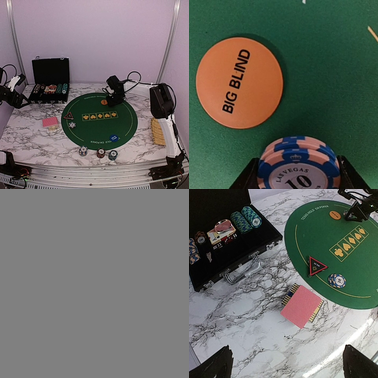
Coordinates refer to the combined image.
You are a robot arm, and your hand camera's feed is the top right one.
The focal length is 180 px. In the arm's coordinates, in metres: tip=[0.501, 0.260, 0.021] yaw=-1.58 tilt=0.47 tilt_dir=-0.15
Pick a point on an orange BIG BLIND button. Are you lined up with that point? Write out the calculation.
Orange BIG BLIND button: at (239, 82)
Going straight down, the gripper lands at: (298, 166)
Error right in the picture ≈ -0.031 m
Error up in the picture ≈ 0.047 m
Picture right, in the arm's axes = (cos(yaw), sin(yaw)) = (cos(-1.58), sin(-1.58)) = (-0.009, -1.000)
Picture up, in the arm's axes = (-sin(yaw), cos(yaw)) = (1.000, -0.009)
Move = error right × picture right + error up × picture up = -0.031 × (-0.009, -1.000) + 0.047 × (1.000, -0.009) = (0.047, 0.031) m
Goal = tip + move = (0.501, 0.260) + (0.047, 0.031) = (0.548, 0.291) m
Distance to move = √(0.047² + 0.031²) = 0.056 m
Lined up (within 0.02 m)? 0.056 ≥ 0.02, so no
